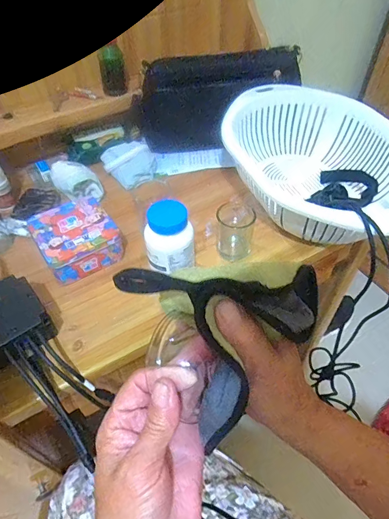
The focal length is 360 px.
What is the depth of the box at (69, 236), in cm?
50.7
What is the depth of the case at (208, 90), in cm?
64.4
